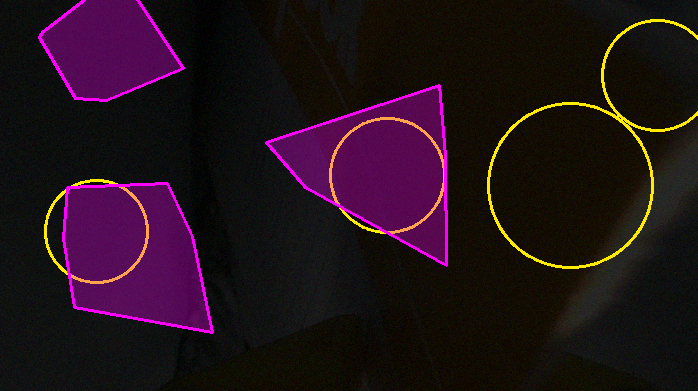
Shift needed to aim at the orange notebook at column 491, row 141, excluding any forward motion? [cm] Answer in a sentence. To aim the arm at the orange notebook at column 491, row 141, jog it 1.0 centimetres to the right and 5.0 centimetres up.
